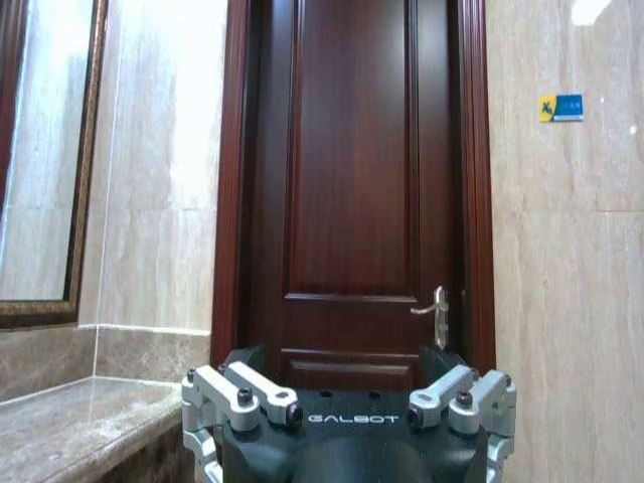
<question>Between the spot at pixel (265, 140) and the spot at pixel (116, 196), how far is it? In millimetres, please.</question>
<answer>504 mm</answer>
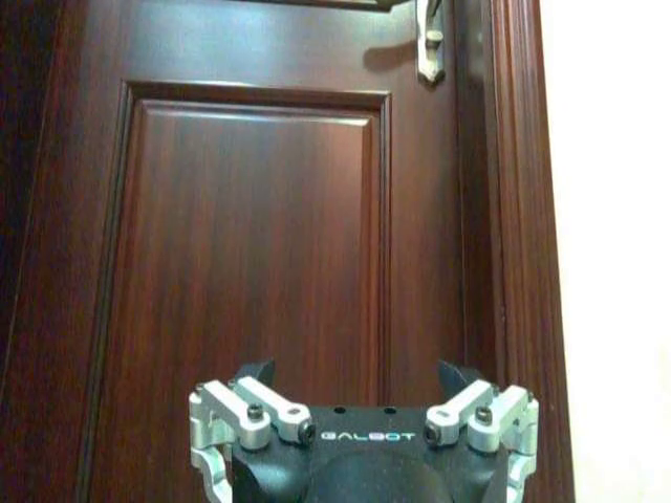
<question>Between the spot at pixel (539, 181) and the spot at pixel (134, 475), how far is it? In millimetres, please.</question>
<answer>625 mm</answer>
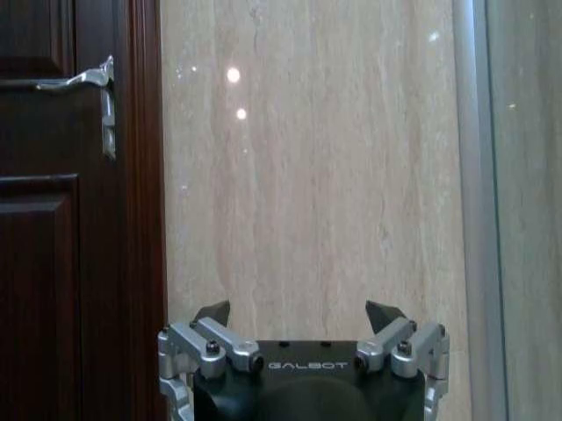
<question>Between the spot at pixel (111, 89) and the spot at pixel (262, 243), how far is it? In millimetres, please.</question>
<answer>352 mm</answer>
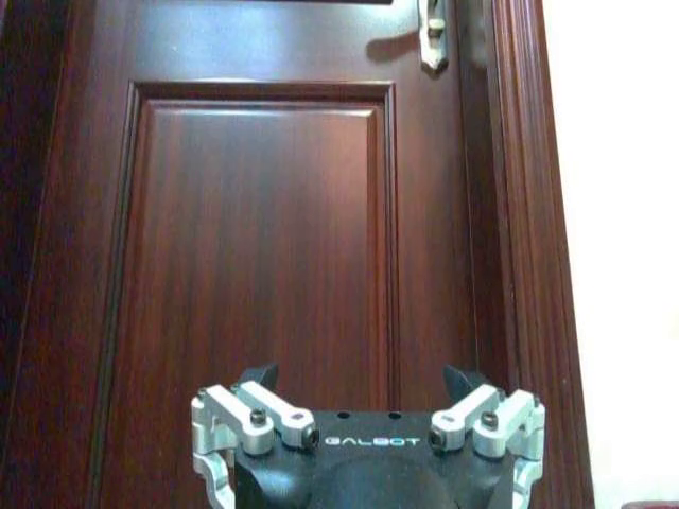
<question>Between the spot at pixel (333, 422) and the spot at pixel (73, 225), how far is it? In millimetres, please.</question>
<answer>574 mm</answer>
